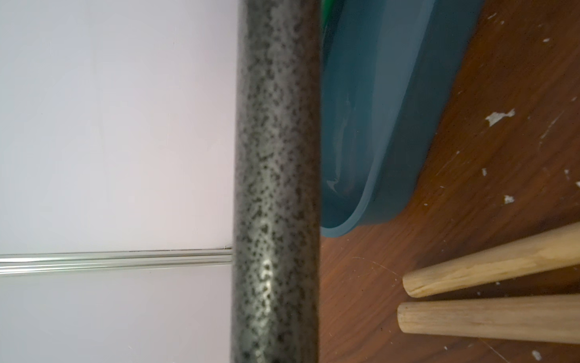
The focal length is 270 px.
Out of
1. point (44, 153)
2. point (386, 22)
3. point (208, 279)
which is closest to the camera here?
point (386, 22)

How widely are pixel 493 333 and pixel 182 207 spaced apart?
0.555m

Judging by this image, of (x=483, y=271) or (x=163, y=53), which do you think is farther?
(x=163, y=53)

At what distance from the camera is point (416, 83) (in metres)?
0.194

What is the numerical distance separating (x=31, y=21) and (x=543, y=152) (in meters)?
0.515

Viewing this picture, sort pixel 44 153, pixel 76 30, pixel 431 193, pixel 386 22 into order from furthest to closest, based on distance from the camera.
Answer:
pixel 44 153
pixel 76 30
pixel 386 22
pixel 431 193

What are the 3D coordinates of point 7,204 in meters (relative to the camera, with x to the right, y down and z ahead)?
(-0.499, 0.036, 0.429)

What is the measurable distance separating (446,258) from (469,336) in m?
0.054

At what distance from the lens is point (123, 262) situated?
562 mm

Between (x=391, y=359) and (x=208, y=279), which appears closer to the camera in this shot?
(x=391, y=359)

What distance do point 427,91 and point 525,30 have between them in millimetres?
59

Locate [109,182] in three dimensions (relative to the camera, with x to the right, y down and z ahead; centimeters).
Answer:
(-34.1, 0.3, 48.0)

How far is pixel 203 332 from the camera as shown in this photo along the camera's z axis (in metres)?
0.527

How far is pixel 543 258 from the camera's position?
0.152 meters

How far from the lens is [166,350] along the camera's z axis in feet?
1.560

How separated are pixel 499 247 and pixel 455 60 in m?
0.126

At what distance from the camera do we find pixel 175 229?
0.607m

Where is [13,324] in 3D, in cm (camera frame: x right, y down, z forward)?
(-50.2, 23.8, 41.4)

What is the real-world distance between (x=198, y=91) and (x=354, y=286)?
367 millimetres

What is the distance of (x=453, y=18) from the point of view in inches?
7.87

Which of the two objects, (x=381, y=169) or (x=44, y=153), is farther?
(x=44, y=153)

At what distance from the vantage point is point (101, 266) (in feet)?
1.768

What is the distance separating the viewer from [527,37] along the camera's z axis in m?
0.192
